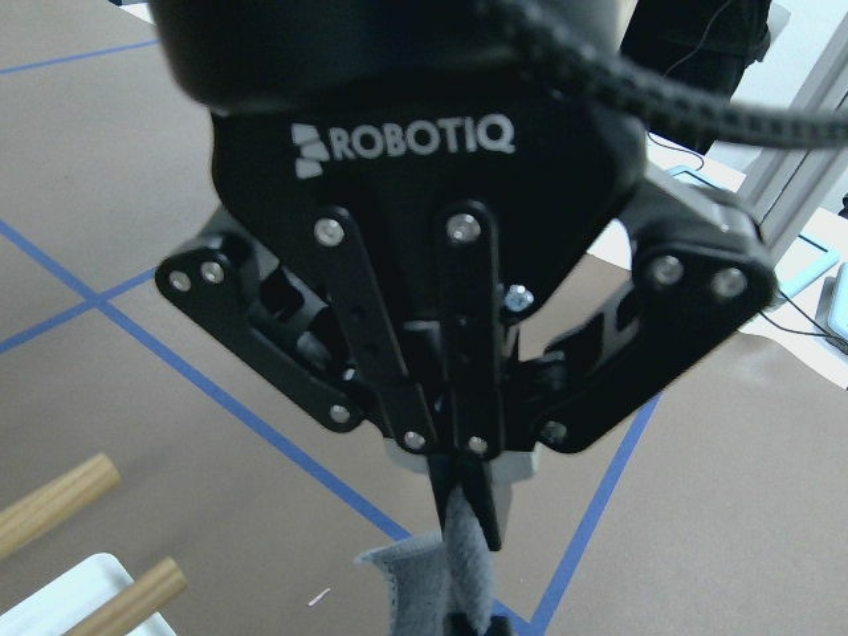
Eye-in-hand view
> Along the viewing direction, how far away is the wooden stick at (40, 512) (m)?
around 0.227 m
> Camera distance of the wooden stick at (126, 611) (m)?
around 0.236 m
